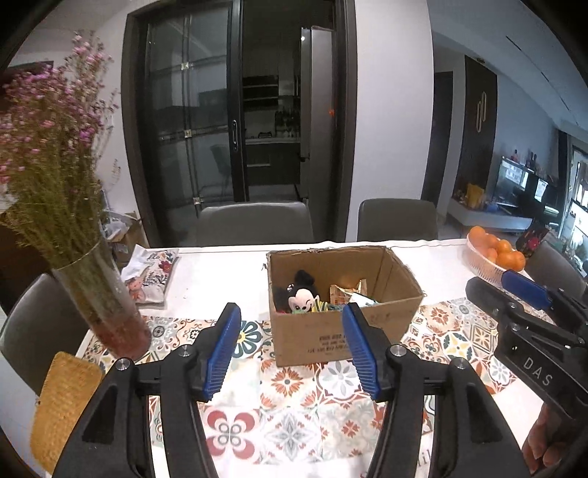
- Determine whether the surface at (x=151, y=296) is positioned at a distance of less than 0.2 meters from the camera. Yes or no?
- no
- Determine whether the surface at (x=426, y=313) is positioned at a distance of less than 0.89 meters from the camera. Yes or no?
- yes
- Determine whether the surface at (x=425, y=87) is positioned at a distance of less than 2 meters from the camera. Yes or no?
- yes
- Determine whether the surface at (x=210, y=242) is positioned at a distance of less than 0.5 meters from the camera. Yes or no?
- no
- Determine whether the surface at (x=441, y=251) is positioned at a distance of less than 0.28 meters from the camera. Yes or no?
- no
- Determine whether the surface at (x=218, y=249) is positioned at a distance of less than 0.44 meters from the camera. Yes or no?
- no
